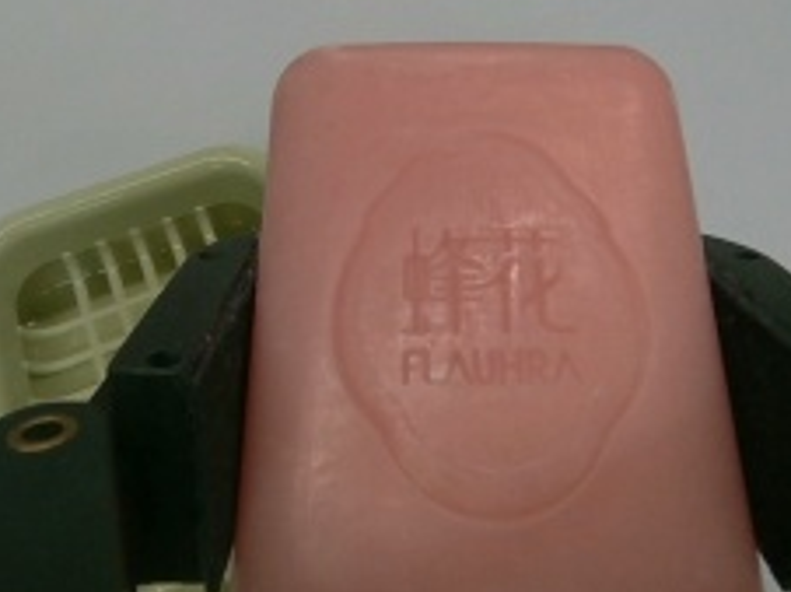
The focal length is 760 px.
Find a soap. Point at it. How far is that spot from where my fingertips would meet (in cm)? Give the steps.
Where the fingertips would meet: pixel (453, 296), depth ≈ 11.4 cm
Soap: pixel (495, 516), depth ≈ 7.2 cm
Ahead = object depth − fingertip depth = 7.2 − 11.4 = -4.2 cm
Right of the fingertips ≈ 0.0 cm
Down from the fingertips ≈ 1.8 cm
Distance = √(ahead² + right² + down²) = √((-4.2)² + 0.0² + 1.8²) = 4.6 cm
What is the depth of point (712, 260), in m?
0.09
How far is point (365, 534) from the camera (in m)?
0.07
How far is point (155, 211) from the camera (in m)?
0.20
